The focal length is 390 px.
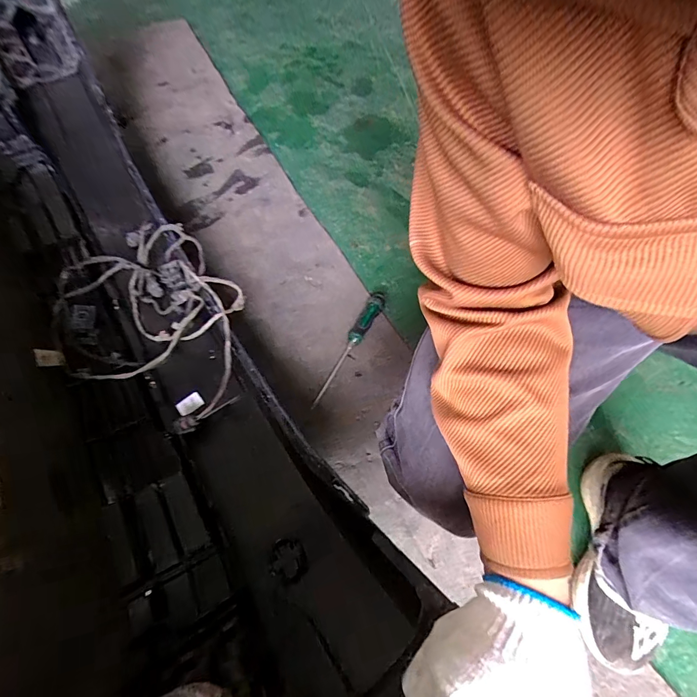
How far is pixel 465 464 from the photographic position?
323mm

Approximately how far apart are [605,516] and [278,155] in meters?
1.040

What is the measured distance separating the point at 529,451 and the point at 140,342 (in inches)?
27.61

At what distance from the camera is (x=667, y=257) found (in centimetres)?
20.5

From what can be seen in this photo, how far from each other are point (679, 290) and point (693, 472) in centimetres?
33.7

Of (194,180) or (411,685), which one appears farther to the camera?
(194,180)

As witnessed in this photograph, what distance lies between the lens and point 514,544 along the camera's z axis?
277 mm

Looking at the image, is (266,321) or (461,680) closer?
(461,680)

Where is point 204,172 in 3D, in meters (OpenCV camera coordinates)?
(-0.374, -0.456, 1.008)

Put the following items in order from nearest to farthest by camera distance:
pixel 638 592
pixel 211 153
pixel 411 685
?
pixel 411 685 → pixel 638 592 → pixel 211 153

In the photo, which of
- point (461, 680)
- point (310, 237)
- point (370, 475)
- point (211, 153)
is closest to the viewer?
point (461, 680)

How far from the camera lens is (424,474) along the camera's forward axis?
40.1 cm

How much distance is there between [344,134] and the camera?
1086mm

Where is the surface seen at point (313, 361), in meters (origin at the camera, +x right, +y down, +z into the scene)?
(-0.067, 0.025, 0.739)

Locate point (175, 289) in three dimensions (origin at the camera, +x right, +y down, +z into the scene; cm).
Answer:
(-34.5, -11.6, 77.4)

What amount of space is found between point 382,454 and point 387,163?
2.764 feet

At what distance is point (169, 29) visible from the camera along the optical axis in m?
1.200

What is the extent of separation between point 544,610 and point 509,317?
204 millimetres

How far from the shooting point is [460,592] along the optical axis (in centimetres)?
56.1

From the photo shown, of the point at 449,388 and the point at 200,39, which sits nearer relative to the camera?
the point at 449,388

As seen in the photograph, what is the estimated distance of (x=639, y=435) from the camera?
26.82 inches

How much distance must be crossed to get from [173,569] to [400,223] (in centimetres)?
79.7

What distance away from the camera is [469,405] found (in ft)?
1.061
